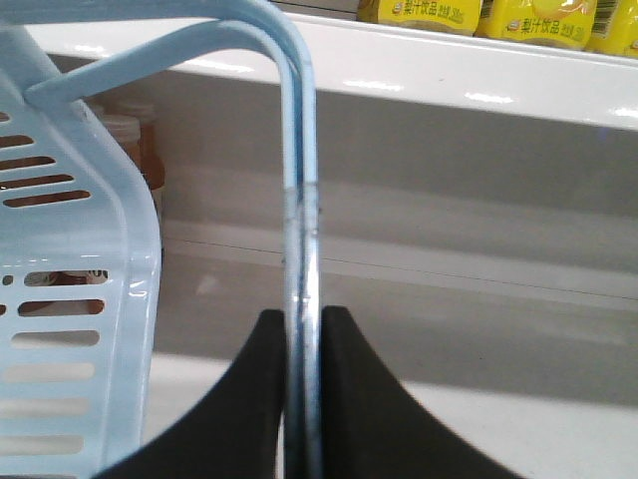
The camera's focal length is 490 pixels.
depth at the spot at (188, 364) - 42.4 cm
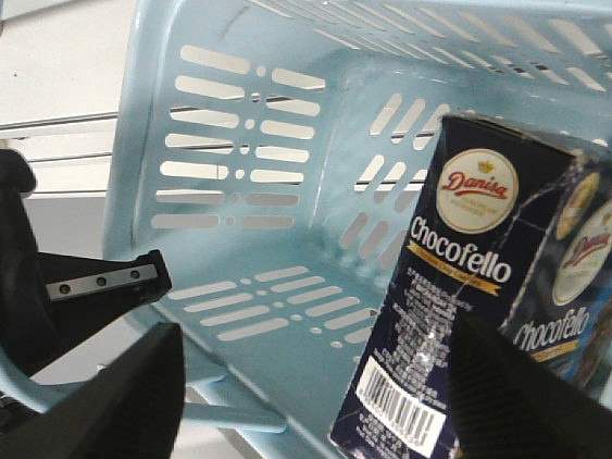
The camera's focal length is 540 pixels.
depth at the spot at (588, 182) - 14.1 cm
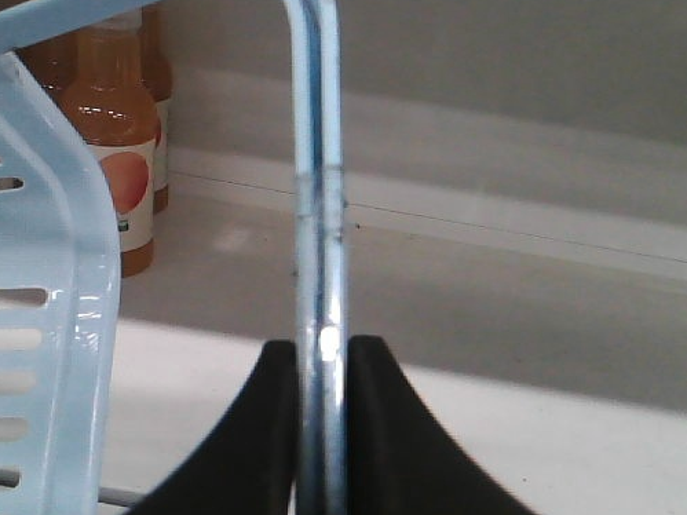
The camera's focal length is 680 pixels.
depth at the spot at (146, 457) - 35.8 cm
